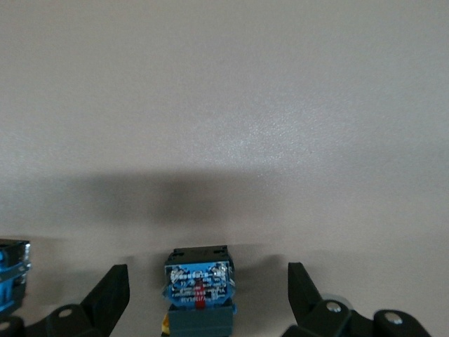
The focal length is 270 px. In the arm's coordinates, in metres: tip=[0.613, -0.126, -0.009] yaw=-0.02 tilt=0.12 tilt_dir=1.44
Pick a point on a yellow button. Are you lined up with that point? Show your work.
Yellow button: pixel (198, 292)
Spot straight below the gripper: (208, 268)
Error right in the image ≈ -0.004 m
Error up in the image ≈ -0.005 m
Image right, in the arm's axes = (cos(yaw), sin(yaw)) = (cos(-0.02), sin(-0.02)) = (1.000, -0.020)
Image up, in the arm's axes = (-sin(yaw), cos(yaw)) = (0.020, 1.000)
Move = error right × image right + error up × image up = -0.004 × (1.000, -0.020) + (-0.005) × (0.020, 1.000) = (-0.004, -0.005) m
Goal = tip + move = (0.613, -0.126) + (-0.004, -0.005) = (0.609, -0.131) m
Length of the move = √((-0.004)² + (-0.005)²) = 0.006 m
Lined up (within 0.02 m)? 0.006 < 0.02, so yes
